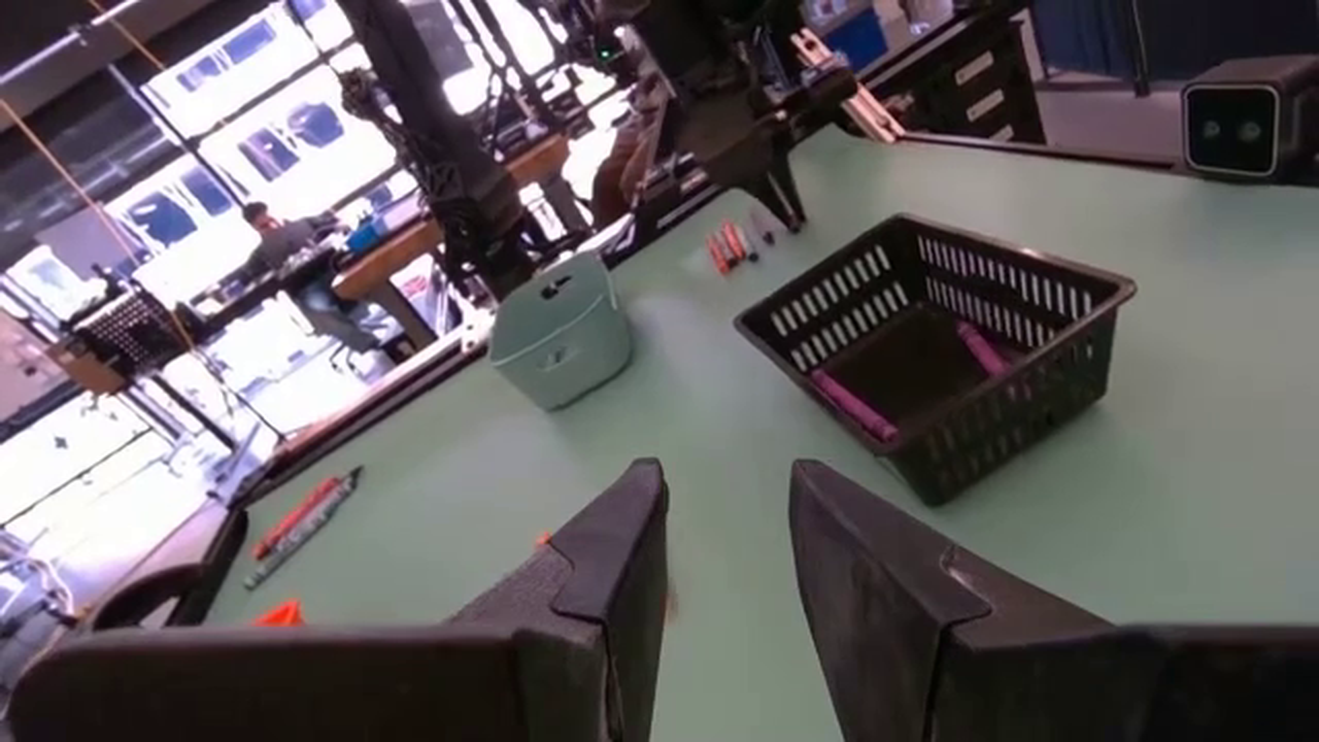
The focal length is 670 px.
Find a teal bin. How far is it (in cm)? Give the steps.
Position in the image: (561, 336)
Opposite edges: (499, 371), (616, 302)
Apparent span = √((616 − 499)² + (371 − 302)²) = 136 px
True span ≈ 10.0 cm
Distance = focal length × true span / apparent span = 670 × 10.0 / 136 = 49.3 cm
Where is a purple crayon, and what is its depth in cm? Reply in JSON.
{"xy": [969, 332], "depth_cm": 33.7}
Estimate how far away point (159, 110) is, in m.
2.801
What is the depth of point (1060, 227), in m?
0.377
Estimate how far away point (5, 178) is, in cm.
266.8
